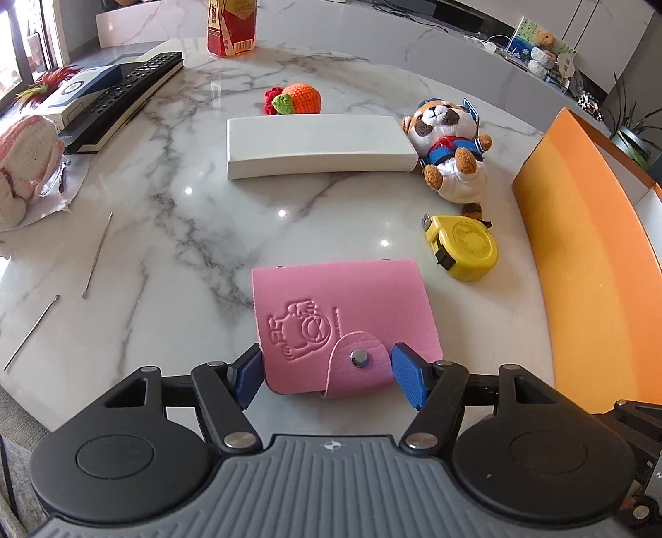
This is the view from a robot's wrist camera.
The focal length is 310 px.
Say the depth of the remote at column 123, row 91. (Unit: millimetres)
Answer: 233 millimetres.
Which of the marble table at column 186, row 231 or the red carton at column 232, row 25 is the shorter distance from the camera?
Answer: The marble table.
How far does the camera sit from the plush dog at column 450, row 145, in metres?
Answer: 0.220 metres.
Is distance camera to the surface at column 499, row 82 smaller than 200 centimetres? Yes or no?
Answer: Yes.
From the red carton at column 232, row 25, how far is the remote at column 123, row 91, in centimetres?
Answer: 18.1 centimetres.
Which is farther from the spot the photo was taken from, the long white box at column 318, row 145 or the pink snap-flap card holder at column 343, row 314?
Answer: The long white box.
